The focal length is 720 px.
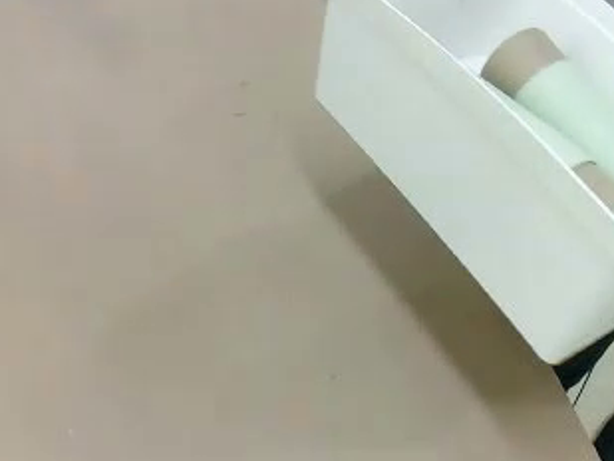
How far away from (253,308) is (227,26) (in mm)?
482

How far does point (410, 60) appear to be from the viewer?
0.520 metres

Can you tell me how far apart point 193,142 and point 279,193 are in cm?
12.0

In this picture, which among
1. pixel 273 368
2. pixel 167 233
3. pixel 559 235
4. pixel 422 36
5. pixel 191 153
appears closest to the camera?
pixel 559 235

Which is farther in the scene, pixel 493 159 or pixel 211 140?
pixel 211 140

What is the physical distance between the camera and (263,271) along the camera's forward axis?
666 mm

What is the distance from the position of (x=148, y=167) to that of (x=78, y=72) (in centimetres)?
20.6

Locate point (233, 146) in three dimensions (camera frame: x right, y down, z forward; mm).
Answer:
(-80, -94, 781)

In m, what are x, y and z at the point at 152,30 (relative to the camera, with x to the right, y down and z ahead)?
(-0.205, -0.275, 0.929)

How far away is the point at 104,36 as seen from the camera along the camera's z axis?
0.907 metres

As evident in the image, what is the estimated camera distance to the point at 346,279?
67.3 centimetres

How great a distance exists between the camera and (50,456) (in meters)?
0.508

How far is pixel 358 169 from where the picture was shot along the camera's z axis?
0.781 m

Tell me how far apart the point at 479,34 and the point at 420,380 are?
342mm

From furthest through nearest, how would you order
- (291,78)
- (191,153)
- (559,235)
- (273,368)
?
1. (291,78)
2. (191,153)
3. (273,368)
4. (559,235)

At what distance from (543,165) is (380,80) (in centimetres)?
17.0

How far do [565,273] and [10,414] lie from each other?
1.427 ft

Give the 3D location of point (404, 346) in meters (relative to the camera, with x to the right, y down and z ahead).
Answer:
(0.088, 0.103, 0.629)

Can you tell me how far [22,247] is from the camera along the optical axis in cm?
64.7

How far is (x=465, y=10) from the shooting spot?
66.5cm

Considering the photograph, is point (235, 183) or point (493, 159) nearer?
point (493, 159)

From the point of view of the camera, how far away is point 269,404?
0.570 metres

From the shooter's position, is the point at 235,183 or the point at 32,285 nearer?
the point at 32,285
